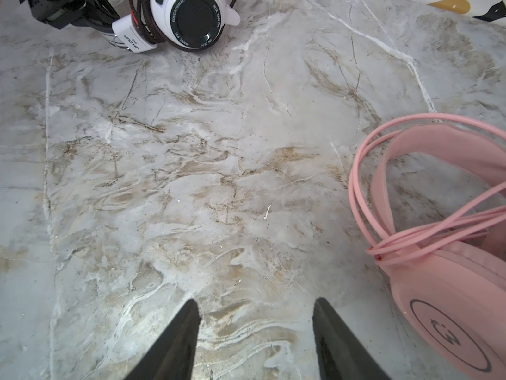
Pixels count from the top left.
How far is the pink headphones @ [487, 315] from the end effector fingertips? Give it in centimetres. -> 14.3 centimetres
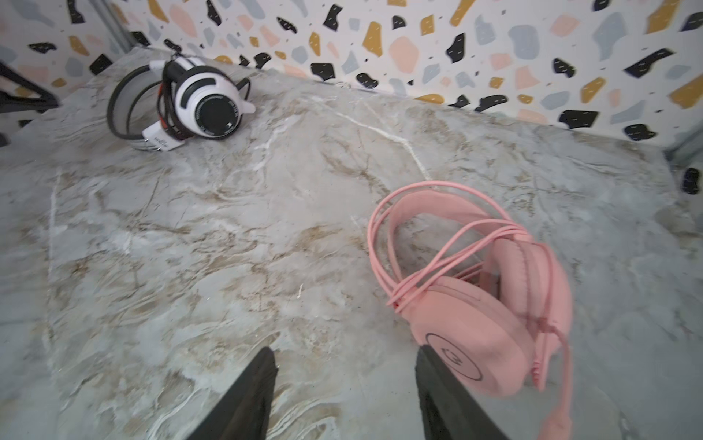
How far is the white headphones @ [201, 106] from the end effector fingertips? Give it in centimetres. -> 40.4 centimetres
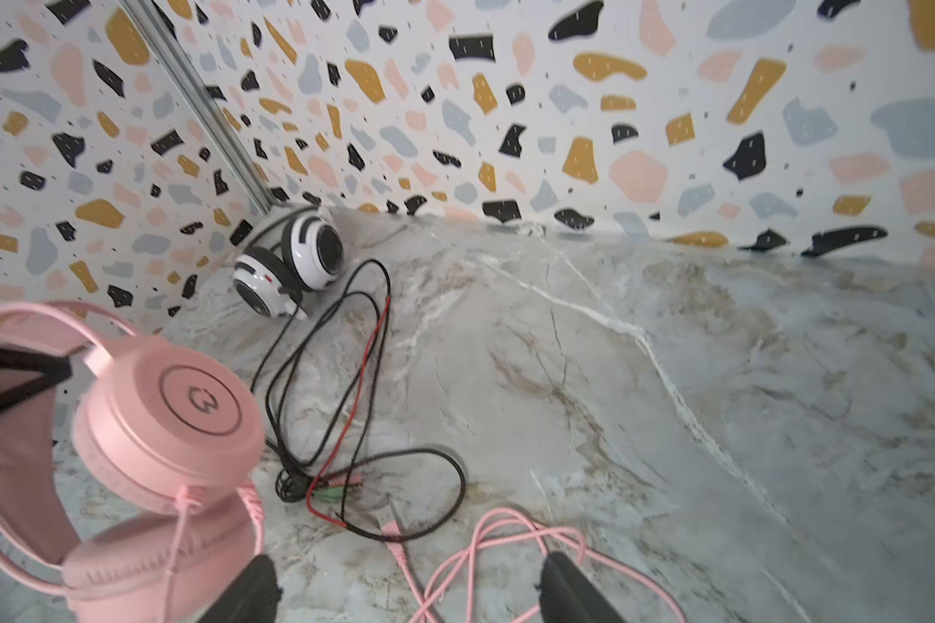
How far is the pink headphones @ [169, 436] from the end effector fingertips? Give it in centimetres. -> 17.4 centimetres
